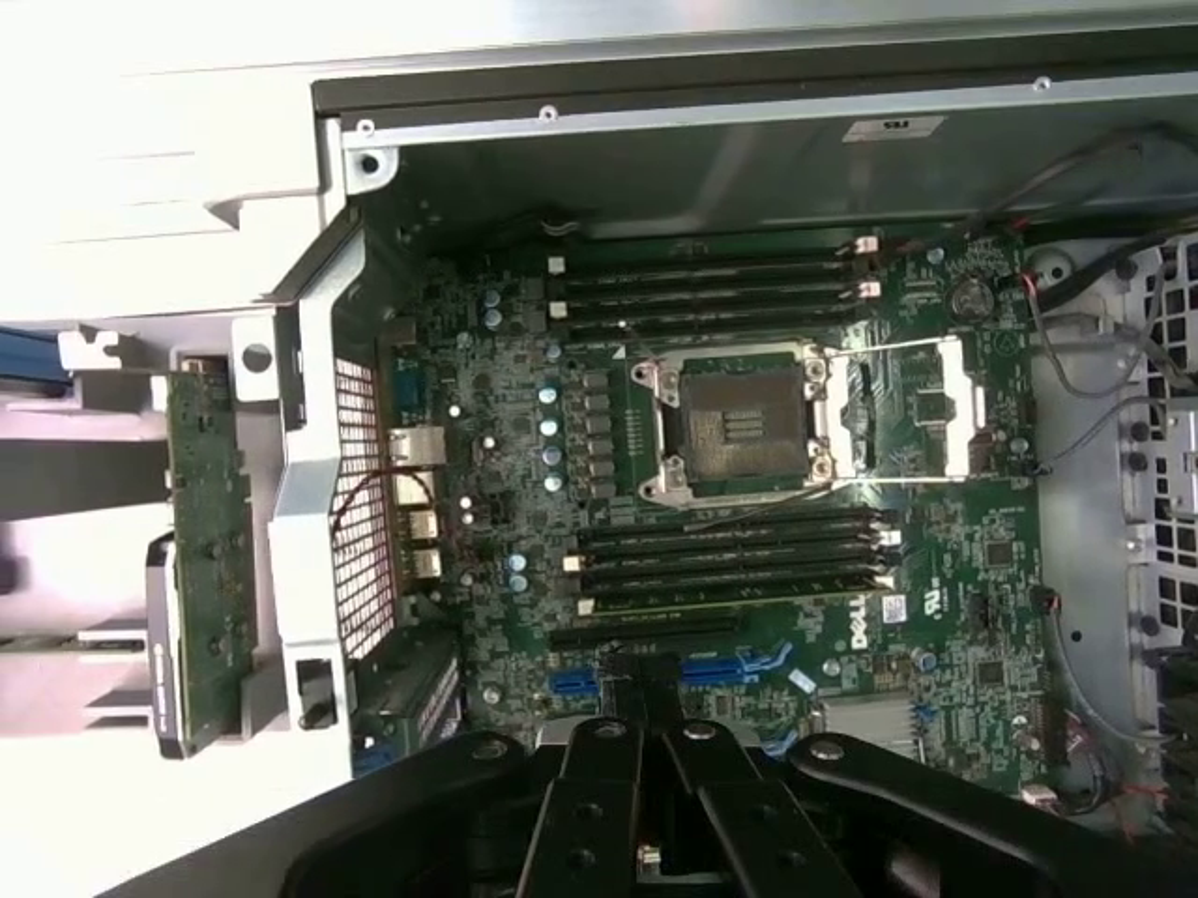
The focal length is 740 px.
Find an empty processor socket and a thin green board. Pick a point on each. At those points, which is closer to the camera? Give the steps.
Empty processor socket: pixel (730, 421), depth ≈ 34.9 cm
Thin green board: pixel (208, 543), depth ≈ 30.6 cm
Compare the depths: 30.6 < 34.9
Closer to the camera: thin green board
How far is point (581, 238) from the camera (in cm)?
34.0
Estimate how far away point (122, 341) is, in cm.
24.6
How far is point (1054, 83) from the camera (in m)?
0.20
